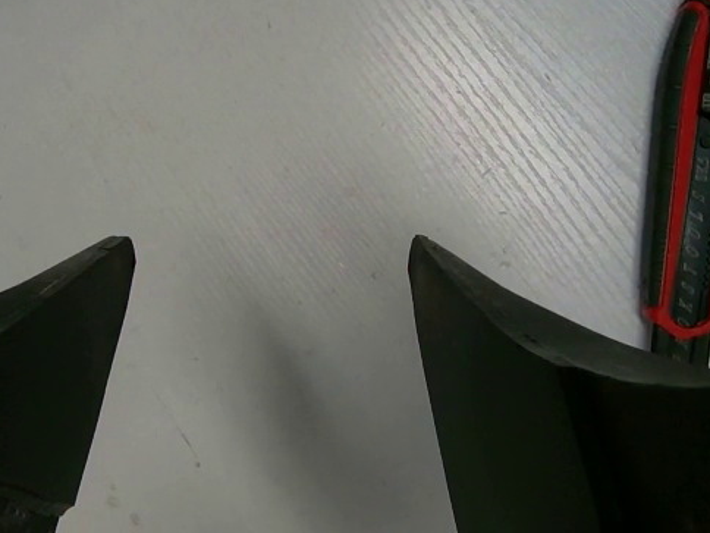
how far is the red-and-black cutter near (709,93) in front of gripper along the direction its pointing
I need it in centimeters. Round it. Write numbers in words.
Answer: eight centimetres
Is the red-and-black cutter near (709,93) found on the right side of the jaws from the camera's view?
Answer: yes
